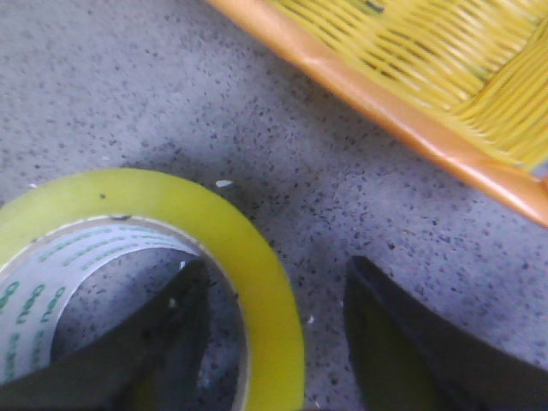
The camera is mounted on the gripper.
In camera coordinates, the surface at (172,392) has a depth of 9 centimetres.
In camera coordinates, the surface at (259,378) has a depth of 10 centimetres.
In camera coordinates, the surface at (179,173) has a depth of 17 centimetres.
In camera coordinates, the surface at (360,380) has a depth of 10 centimetres.
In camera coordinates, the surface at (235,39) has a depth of 19 centimetres.
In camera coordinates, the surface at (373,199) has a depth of 17 centimetres.
